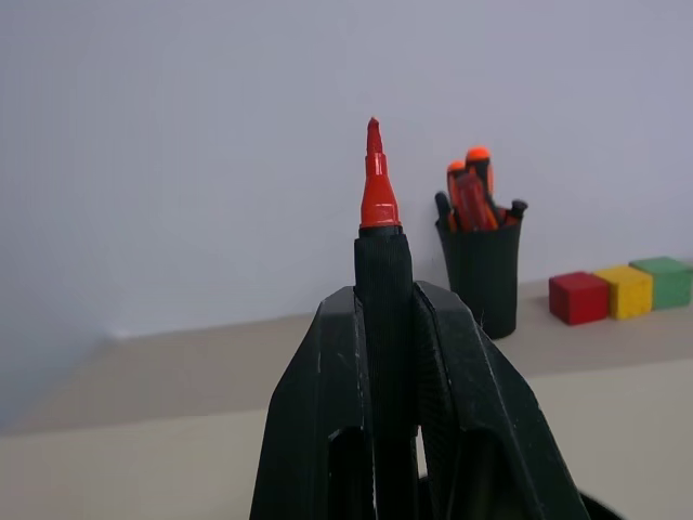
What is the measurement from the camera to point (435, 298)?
0.273 feet

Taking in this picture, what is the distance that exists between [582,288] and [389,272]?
0.423m

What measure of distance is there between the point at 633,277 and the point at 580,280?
0.165 feet

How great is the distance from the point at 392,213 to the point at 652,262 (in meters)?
0.486

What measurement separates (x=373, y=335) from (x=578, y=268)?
539 mm

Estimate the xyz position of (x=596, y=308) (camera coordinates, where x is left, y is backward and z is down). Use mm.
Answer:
(-262, -449, 49)

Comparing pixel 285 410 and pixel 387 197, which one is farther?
pixel 387 197

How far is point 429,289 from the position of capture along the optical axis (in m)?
0.089

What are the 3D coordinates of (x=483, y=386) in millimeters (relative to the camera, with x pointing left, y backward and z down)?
(-20, -63, 18)

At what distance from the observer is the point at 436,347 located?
0.230ft

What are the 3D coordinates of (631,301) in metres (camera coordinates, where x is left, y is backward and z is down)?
(-0.296, -0.443, 0.041)

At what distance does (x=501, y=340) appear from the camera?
1.489 ft

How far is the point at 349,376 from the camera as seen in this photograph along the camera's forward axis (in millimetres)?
65

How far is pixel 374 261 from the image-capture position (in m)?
0.094

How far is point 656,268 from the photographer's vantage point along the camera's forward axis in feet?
1.483

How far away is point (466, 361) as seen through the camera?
0.067m

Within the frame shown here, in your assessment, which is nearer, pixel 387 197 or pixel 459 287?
pixel 387 197

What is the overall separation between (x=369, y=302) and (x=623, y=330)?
1.427 feet

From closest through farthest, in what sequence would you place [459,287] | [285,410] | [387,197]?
[285,410]
[387,197]
[459,287]

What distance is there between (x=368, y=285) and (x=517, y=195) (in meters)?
0.477

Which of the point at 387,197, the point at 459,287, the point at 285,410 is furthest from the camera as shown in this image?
the point at 459,287

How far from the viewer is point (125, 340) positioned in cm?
59.3
